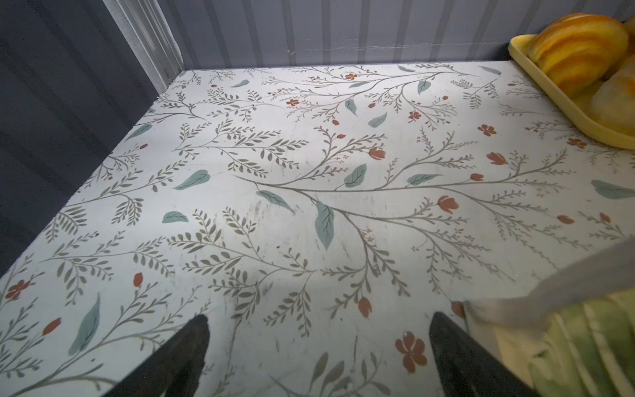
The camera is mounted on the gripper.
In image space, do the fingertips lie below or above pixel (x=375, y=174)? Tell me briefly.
The fingertips appear below pixel (x=375, y=174) in the picture.
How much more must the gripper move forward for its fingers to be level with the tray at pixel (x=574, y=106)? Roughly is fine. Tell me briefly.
Looks like 164mm.
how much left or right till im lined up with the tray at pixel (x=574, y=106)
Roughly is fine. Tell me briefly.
Should be 250mm to the right.
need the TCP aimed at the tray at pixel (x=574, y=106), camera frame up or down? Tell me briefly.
Up, in its own frame.
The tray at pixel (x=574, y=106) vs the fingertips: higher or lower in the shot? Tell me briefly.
In the shot, the tray at pixel (x=574, y=106) appears higher than the fingertips.
